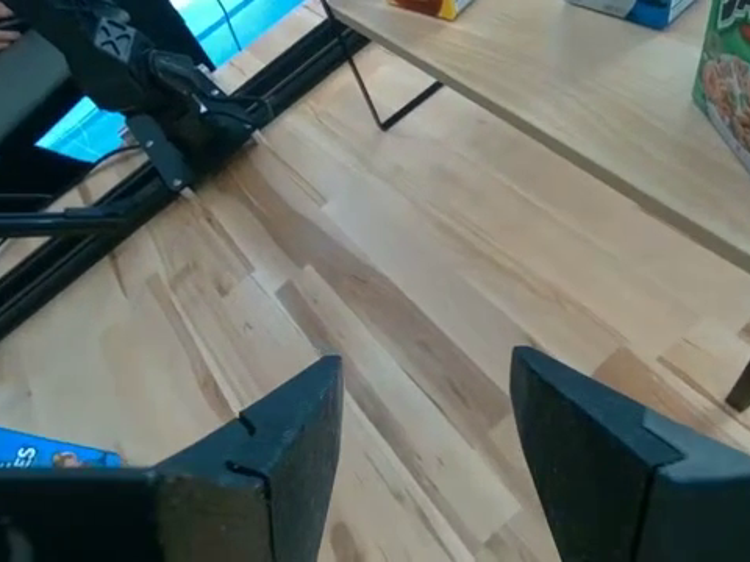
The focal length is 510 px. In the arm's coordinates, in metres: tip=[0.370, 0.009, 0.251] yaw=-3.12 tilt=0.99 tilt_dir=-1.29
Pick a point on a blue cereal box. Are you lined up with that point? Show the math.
Blue cereal box: pixel (11, 450)
Where the gripper would land, going straight down: (551, 528)
Error right in the picture ≈ -0.350 m
Error up in the picture ≈ 0.049 m
Picture right, in the arm's axes = (cos(yaw), sin(yaw)) = (cos(-3.12), sin(-3.12)) = (-1.000, -0.022)
Picture up, in the arm's axes = (-sin(yaw), cos(yaw)) = (0.022, -1.000)
Move = error right * picture right + error up * picture up = -0.350 * (-1.000, -0.022) + 0.049 * (0.022, -1.000) = (0.351, -0.041) m
New position = tip + move = (0.370, 0.009) + (0.351, -0.041) = (0.721, -0.032) m
Distance to move = sqrt(0.351^2 + (-0.041)^2) = 0.353 m
Lined up (within 0.02 m)? 0.353 >= 0.02, so no
